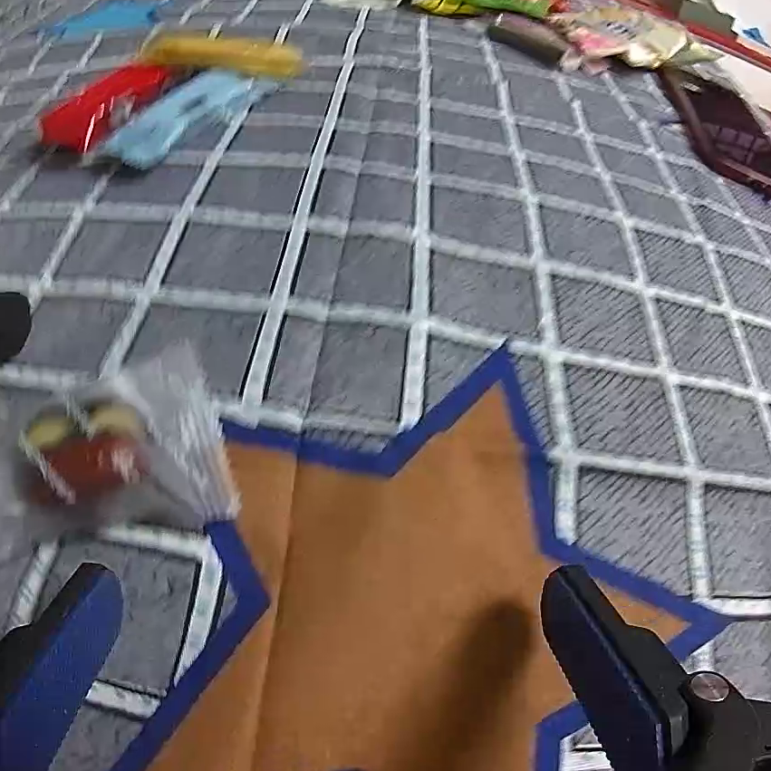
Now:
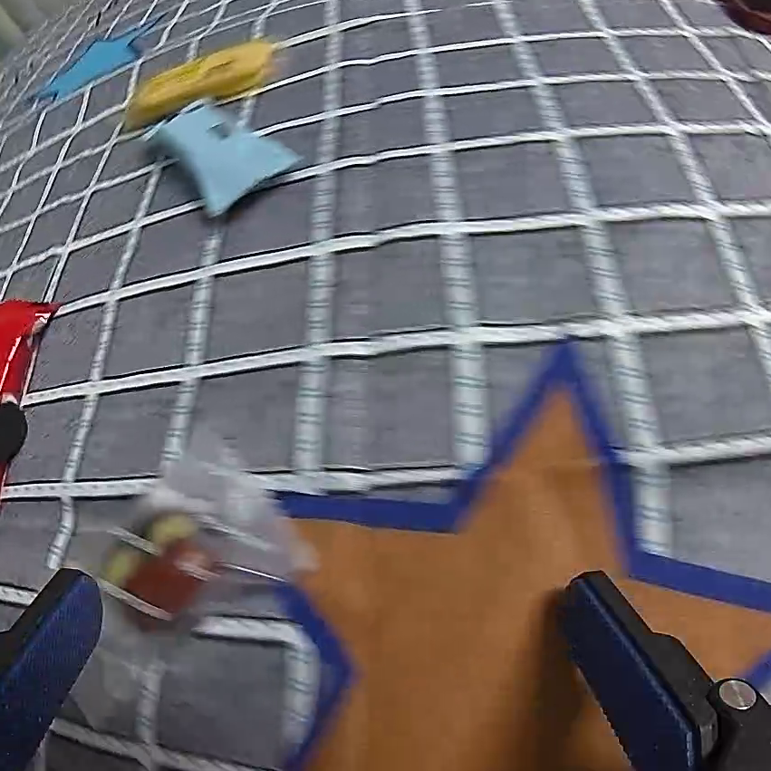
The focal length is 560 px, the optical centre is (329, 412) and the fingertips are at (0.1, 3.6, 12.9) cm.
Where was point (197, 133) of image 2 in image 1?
[199, 103]
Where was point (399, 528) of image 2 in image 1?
[331, 467]
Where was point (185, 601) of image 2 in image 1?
[99, 496]
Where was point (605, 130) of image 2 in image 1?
[566, 204]
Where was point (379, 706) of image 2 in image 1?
[284, 641]
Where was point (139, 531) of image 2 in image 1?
[85, 408]
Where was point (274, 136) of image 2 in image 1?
[274, 127]
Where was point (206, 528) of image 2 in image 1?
[145, 429]
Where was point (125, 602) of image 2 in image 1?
[39, 478]
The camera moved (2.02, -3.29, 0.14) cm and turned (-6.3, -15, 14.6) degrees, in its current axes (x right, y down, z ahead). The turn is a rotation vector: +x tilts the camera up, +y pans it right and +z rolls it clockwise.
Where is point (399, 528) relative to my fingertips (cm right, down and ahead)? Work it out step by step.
In image 1: (331, 467)
Lens distortion: small
With the camera's turn undone = (331, 467) rotated by (6.3, 15, -14.6) degrees = (486, 385)
Shift in y = 385 − 528 = -143 px
Pixels from centre = 385 − 412 = -27 px
Depth = (focal length × move down − pixels from centre × move ahead) / shift = (560 × (-3.29) − (-27) × 0.14) / (-143) = (-1842.4 − (-3.78)) / (-143) = -1838.62 / (-143) = 12.9 cm
Right of the camera = (x − centre x) × depth / focal length = (399 − 329) × 12.9 / 560 = 1.6 cm
Down from the camera = (y − centre y) × depth / focal length = (528 − 412) × 12.9 / 560 = 2.7 cm
Offset = (right, down, depth) − fingertips = (1.6, 2.7, 12.9) − (0.1, 3.6, 12.9) = (1.5, -0.9, 0.0) cm
If I closed now, would that point be between the fingertips? yes
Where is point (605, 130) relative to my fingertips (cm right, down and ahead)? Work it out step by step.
In image 1: (566, 204)
Lens distortion: too large to triangulate
Estimated depth ≈ 15.8 cm
Right of the camera ≈ 9.5 cm
Down from the camera ≈ -9.7 cm
Offset = (right, down, depth) − fingertips = (9.5, -9.7, 15.8) − (0.1, 3.6, 12.9) = (9.4, -13.3, 2.9) cm
If I closed now, would that point be between the fingertips? no
